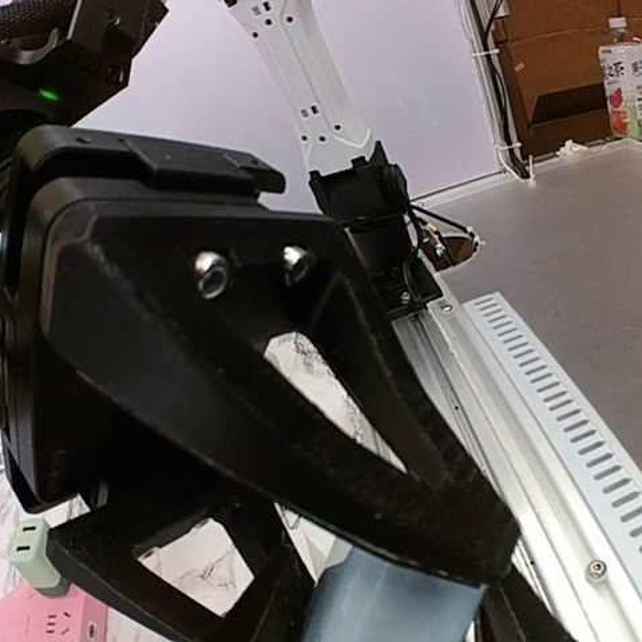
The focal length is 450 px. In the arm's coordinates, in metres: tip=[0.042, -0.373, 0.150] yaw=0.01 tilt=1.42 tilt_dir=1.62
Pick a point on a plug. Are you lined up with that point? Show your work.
Plug: pixel (30, 561)
Spot straight below the gripper: (388, 565)
Gap right in the image ≈ -0.267 m
Gap up in the image ≈ 0.042 m
Image right, in the arm's axes = (cos(yaw), sin(yaw)) = (cos(0.01), sin(0.01)) = (1.000, 0.010)
Image up, in the arm's axes = (-sin(yaw), cos(yaw)) = (-0.010, 1.000)
Move = gap right * image right + gap up * image up = -0.267 * (1.000, 0.010) + 0.042 * (-0.010, 1.000) = (-0.267, 0.039) m
Goal = tip + move = (0.042, -0.373) + (-0.267, 0.039) = (-0.225, -0.334) m
Length of the move = sqrt((-0.267)^2 + 0.039^2) = 0.270 m
Lined up (within 0.02 m)? 0.270 >= 0.02, so no
